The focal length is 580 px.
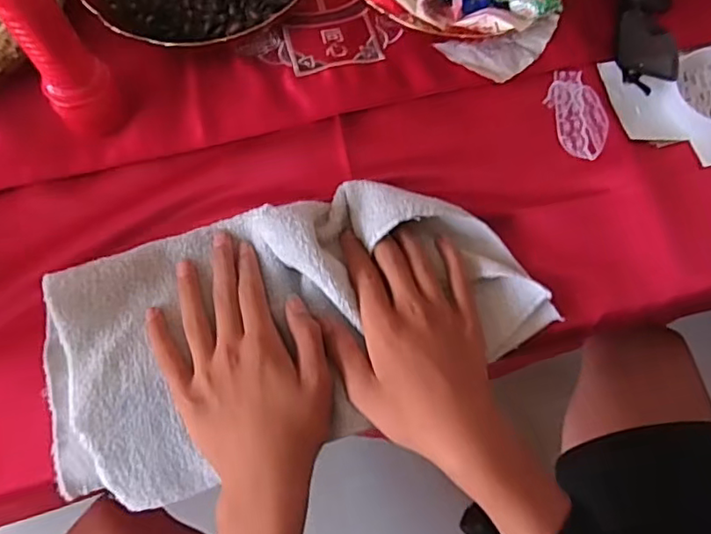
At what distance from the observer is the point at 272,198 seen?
1.452ft

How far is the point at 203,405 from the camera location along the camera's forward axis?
0.373 meters

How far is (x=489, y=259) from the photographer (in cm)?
41.4

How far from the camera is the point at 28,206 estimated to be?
438mm

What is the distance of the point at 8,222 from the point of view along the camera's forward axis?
0.434 metres

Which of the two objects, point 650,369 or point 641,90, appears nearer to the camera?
point 641,90

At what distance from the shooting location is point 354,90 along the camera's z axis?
46.8cm

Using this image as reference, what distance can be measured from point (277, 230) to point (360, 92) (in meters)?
0.147

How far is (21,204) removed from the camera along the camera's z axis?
17.30 inches

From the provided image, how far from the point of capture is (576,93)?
46.3cm

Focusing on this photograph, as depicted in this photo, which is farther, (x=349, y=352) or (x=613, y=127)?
(x=613, y=127)

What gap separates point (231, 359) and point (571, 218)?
10.61 inches

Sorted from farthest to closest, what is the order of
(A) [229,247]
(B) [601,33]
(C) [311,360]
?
(B) [601,33] → (A) [229,247] → (C) [311,360]

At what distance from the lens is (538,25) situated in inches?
19.35

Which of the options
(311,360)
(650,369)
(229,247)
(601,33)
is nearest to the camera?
(311,360)

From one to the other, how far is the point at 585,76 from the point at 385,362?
29.6 centimetres

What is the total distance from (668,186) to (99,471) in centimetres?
45.3

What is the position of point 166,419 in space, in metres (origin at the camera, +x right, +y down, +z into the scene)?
(-0.124, 0.099, 0.392)

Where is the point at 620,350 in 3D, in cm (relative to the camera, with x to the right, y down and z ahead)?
(24.3, 7.5, 53.2)

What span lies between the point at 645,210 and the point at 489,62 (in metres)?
0.173

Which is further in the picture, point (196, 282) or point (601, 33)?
point (601, 33)

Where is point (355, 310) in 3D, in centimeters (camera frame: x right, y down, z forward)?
(0.0, 2.9, 39.7)

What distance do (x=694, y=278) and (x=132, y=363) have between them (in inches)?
16.01
